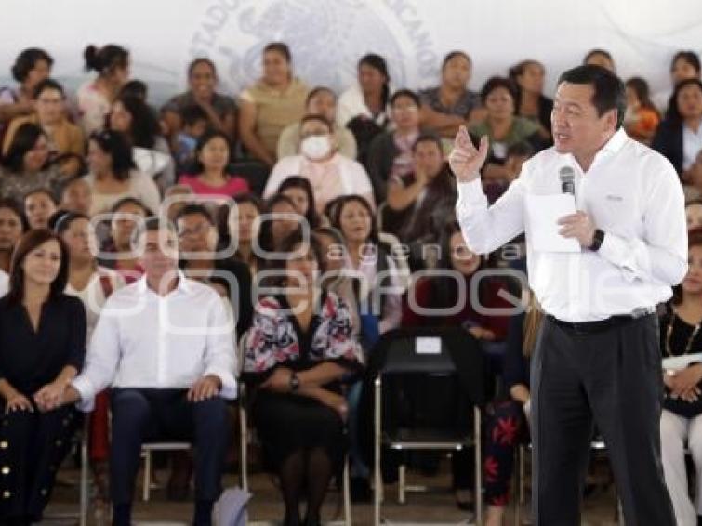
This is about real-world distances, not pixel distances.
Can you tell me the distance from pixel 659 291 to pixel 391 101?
879cm

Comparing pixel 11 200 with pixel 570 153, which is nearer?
pixel 570 153

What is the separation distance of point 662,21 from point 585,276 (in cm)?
972

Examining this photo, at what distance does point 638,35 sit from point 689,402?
6.32 meters

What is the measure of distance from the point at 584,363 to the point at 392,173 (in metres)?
8.29

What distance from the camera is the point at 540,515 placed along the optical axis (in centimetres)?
770

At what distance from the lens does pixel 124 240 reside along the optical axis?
13974mm

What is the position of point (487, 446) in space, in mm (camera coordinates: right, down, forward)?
(534, 718, 11351)

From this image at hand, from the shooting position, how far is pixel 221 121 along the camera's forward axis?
16.5 metres

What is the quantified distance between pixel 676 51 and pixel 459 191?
30.8 feet

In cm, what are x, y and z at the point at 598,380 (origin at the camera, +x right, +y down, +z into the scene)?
(63, 30, 745)

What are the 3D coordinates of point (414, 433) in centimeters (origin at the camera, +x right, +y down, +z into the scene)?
(26, 70, 1193)

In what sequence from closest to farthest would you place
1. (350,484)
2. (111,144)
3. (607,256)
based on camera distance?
(607,256)
(350,484)
(111,144)

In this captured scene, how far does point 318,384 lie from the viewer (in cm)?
1162

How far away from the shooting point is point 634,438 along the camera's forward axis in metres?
7.43

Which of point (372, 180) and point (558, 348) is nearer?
point (558, 348)

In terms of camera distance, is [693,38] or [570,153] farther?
[693,38]

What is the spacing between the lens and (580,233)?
23.6ft

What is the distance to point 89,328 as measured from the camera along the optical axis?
41.5 feet

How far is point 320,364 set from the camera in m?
11.6

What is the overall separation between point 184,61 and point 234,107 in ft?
1.76

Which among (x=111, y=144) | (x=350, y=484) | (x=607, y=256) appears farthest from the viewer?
(x=111, y=144)

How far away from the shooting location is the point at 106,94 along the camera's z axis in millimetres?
16678
